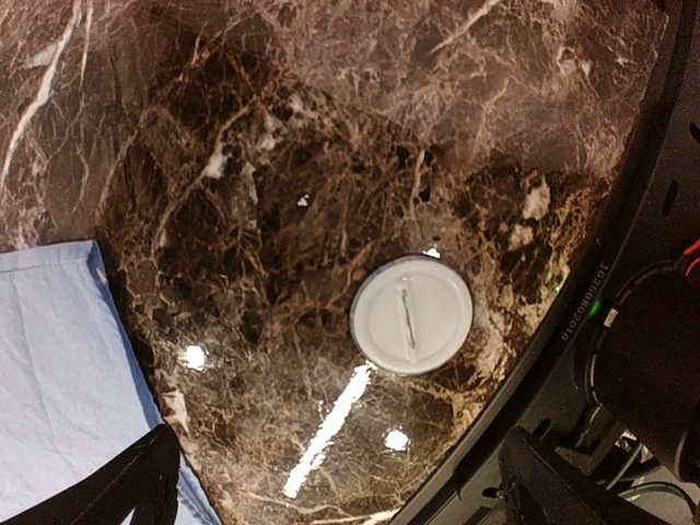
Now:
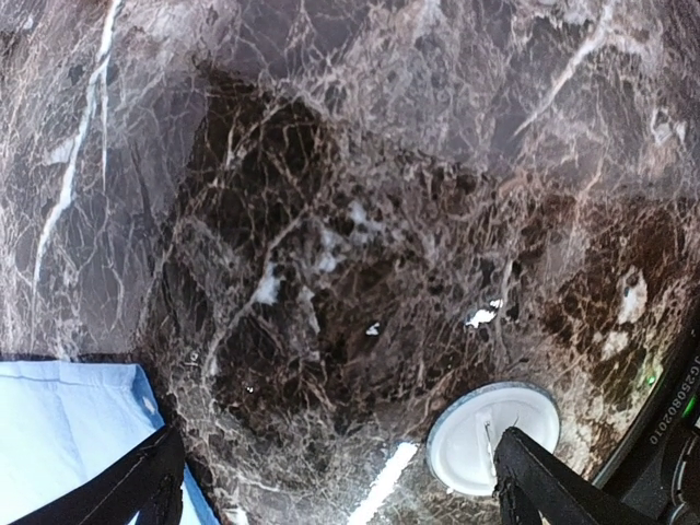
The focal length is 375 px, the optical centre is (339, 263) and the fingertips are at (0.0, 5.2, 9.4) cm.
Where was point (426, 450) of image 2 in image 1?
[349, 320]
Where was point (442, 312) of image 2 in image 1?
[363, 188]
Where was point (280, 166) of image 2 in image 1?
[236, 65]
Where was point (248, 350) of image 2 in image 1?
[195, 220]
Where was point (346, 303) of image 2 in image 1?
[281, 177]
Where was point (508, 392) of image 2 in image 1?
[422, 264]
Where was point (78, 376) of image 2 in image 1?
[36, 258]
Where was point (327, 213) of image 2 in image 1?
[271, 103]
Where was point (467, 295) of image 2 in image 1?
[385, 176]
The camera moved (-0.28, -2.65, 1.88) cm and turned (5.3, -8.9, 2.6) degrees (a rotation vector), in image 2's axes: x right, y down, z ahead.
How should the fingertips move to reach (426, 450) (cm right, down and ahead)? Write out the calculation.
Same point in image 1: (349, 320)
Lens distortion: too large to triangulate
Estimated depth ≈ 10.3 cm
Right of the camera ≈ 2.7 cm
Down from the camera ≈ 5.7 cm
Offset = (right, down, depth) - fingertips = (2.7, 5.7, 10.3) - (0.0, 5.2, 9.4) = (2.7, 0.5, 0.9) cm
Is that point where the fingertips would close? maybe
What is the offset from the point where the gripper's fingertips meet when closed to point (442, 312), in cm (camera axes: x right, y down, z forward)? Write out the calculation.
Same point in image 1: (363, 188)
Lens distortion: small
Without the rotation = (363, 188) rotated by (-5.3, 8.9, -2.6) degrees = (419, 220)
Shift in y = 220 - 312 = -92 px
Pixels from centre = 220 - 263 = -43 px
Depth = (focal length * move down - pixels from centre * move ahead) / shift = (375 * (-2.65) - (-43) * 1.88) / (-92) = (-993.75 - (-80.84)) / (-92) = -912.91 / (-92) = 9.9 cm
Right of the camera = (x - centre x) * depth / focal length = (442 - 339) * 9.9 / 375 = 2.7 cm
Down from the camera = (y - centre y) * depth / focal length = (312 - 263) * 9.9 / 375 = 1.3 cm
Offset = (right, down, depth) - fingertips = (2.7, 1.3, 9.9) - (0.0, 5.2, 9.4) = (2.7, -3.9, 0.5) cm
Is that point where the fingertips would close? no
